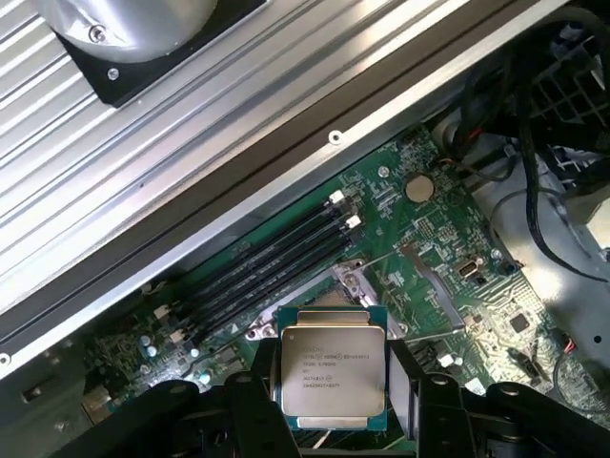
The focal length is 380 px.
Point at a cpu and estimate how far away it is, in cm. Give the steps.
Position in the image: (331, 373)
Edge pixels: (332, 308), (332, 428)
Apparent span = 428 − 308 = 120 px
True span ≈ 4.2 cm
Depth = focal length × true span / apparent span = 380 × 4.2 / 120 = 13.3 cm
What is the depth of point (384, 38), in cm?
29.7
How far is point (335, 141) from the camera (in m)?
0.126
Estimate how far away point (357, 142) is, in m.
0.129
